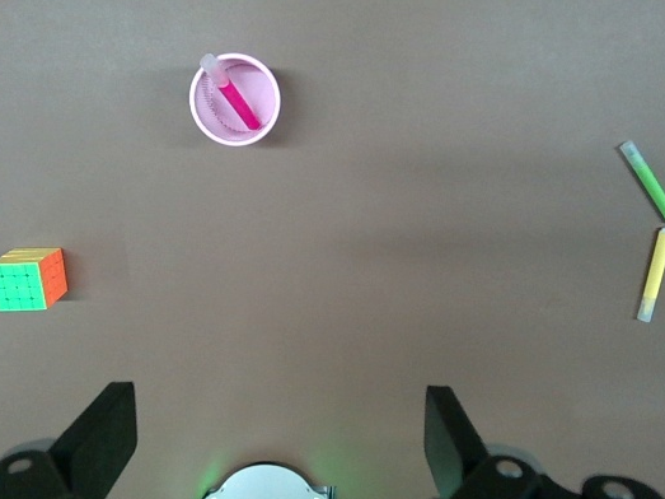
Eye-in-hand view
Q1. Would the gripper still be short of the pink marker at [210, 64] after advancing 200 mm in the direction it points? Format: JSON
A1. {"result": true}

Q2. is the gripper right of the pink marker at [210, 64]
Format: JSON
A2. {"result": true}

